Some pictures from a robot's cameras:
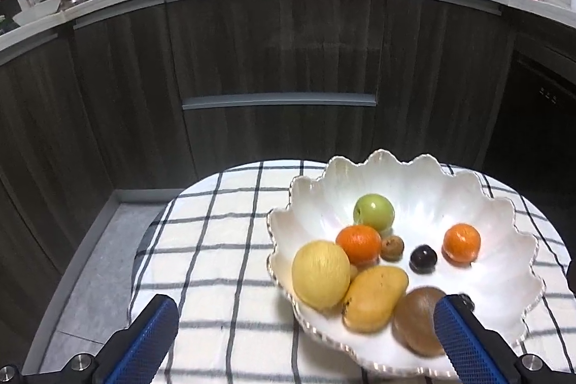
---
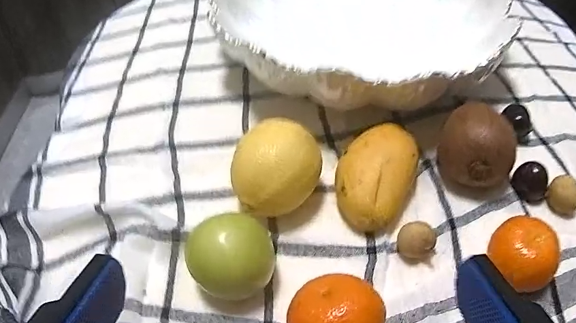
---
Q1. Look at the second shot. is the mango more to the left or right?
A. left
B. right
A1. B

